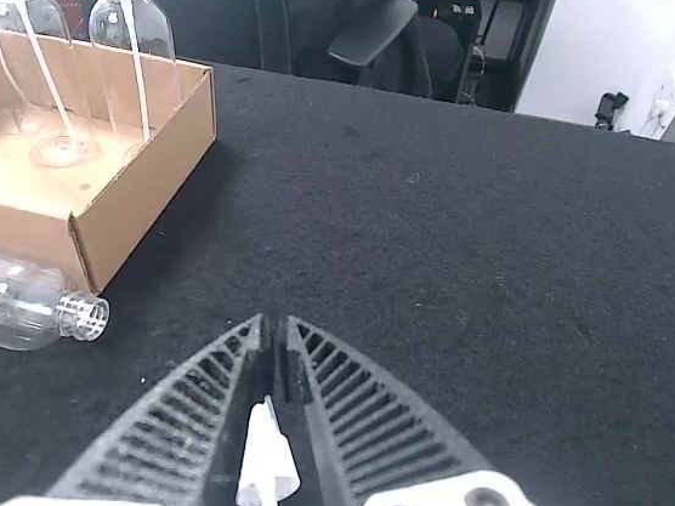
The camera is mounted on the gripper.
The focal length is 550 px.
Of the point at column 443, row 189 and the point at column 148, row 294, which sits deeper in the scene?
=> the point at column 443, row 189
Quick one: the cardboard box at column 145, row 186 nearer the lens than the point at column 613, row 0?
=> yes
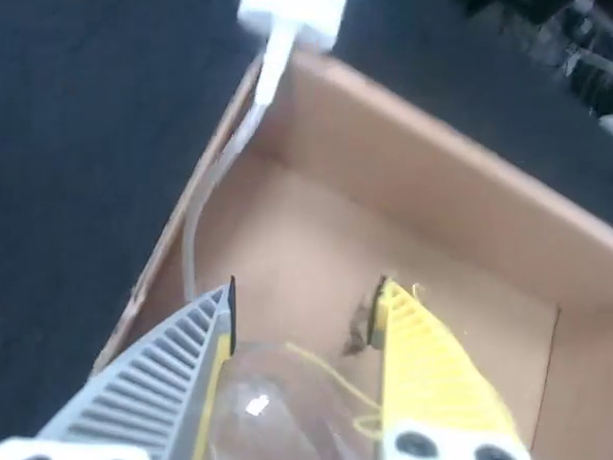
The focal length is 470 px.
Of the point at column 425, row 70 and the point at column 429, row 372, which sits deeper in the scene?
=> the point at column 425, row 70
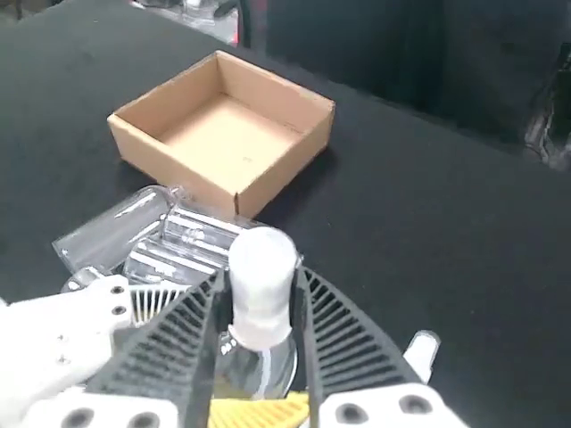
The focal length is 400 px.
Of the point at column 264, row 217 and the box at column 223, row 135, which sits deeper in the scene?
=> the box at column 223, row 135
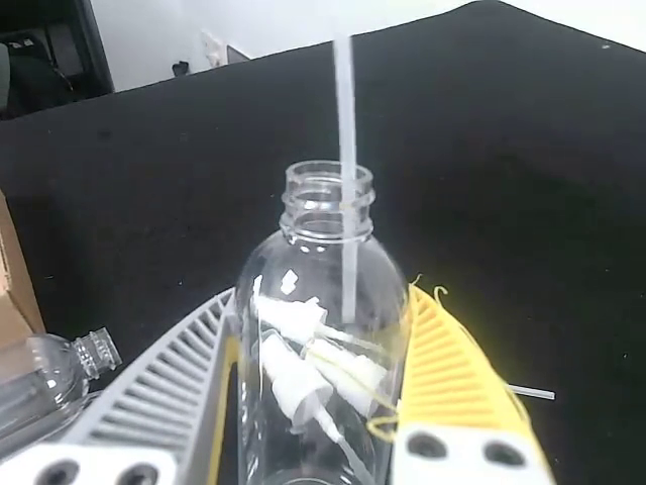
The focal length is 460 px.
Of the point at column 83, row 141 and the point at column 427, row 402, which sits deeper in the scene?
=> the point at column 83, row 141
